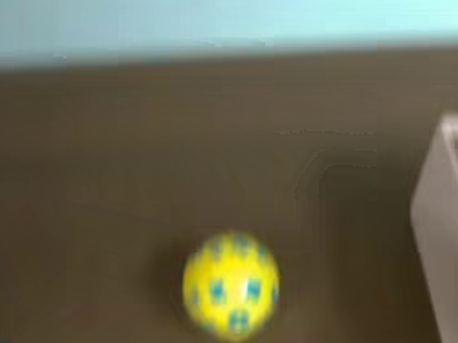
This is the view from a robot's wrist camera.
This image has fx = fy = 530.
1. What's the z-distance of the yellow ball from the camera, in mm? Just the number.
335
2. the yellow ball, width
Use mm. Just the number.
67
